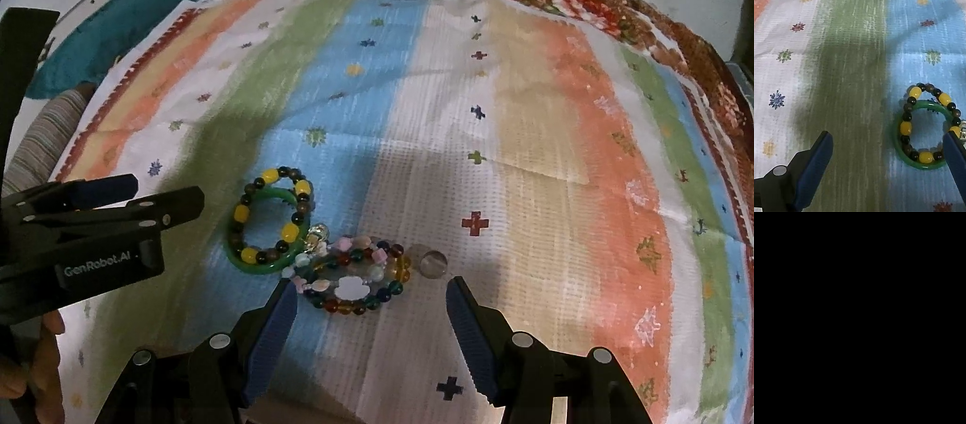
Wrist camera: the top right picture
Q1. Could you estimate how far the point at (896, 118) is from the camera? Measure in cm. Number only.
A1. 19.9

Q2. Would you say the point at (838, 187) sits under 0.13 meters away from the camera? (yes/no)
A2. no

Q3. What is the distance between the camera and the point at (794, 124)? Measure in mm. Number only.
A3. 205

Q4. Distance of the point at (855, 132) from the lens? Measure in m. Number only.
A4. 0.198

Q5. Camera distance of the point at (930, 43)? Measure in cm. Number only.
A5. 22.1

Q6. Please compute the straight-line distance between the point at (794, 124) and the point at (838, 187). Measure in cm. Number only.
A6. 8.4

